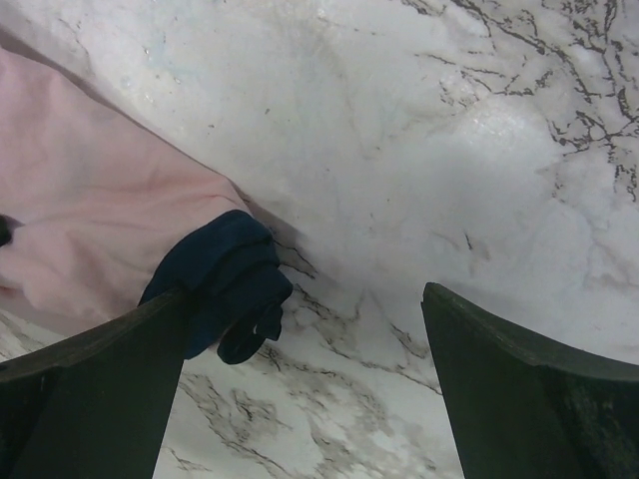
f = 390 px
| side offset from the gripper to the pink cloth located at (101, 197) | 9 centimeters left |
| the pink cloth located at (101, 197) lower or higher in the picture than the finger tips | higher |
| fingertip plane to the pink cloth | 4 centimeters |
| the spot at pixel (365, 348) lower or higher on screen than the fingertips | lower |
